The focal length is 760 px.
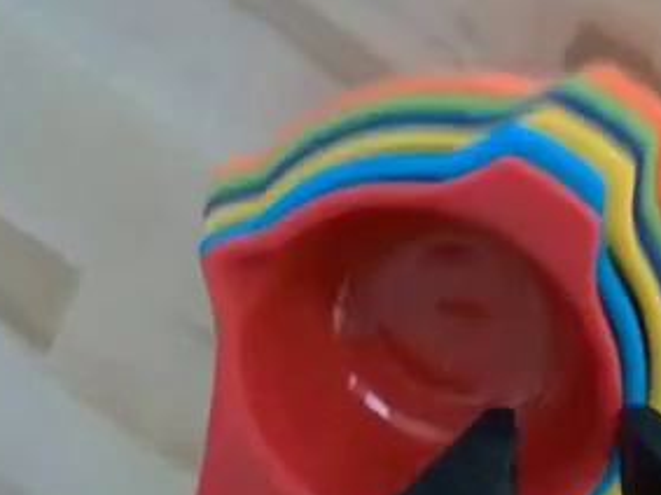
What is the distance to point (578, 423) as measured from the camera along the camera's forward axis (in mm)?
110

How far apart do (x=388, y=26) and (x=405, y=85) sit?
0.01 m

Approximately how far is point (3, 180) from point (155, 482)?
9.3 centimetres

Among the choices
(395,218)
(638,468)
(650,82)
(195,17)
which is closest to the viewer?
(638,468)

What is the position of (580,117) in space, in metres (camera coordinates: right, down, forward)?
(0.034, -0.018, 0.101)

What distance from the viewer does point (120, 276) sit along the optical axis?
0.22 m

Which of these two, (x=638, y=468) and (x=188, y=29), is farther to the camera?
(x=188, y=29)

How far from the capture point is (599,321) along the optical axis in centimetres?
9.9

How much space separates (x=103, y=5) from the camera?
0.631ft

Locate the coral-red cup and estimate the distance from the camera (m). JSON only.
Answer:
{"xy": [419, 342], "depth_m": 0.129}

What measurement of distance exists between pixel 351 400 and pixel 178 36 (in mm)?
100

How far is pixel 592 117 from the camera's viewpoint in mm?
101

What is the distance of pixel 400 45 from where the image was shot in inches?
6.60

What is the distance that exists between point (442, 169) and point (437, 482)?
4.4 centimetres

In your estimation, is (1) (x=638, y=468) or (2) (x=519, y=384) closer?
(1) (x=638, y=468)

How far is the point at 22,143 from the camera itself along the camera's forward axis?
21.4 cm

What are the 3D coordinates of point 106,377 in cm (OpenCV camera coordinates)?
(-6.1, 3.7, 22.9)

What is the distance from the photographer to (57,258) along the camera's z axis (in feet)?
0.73
